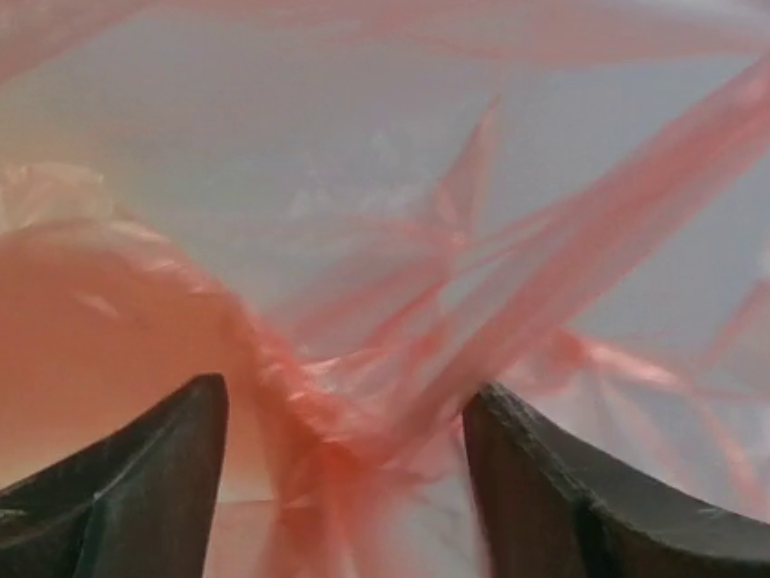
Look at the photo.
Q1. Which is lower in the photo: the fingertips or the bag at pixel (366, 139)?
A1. The fingertips.

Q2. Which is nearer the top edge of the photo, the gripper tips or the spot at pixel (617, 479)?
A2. The gripper tips.

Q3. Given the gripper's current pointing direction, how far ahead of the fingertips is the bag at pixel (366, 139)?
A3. 3.0 centimeters.

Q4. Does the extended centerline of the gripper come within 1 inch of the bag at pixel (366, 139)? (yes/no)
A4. No.

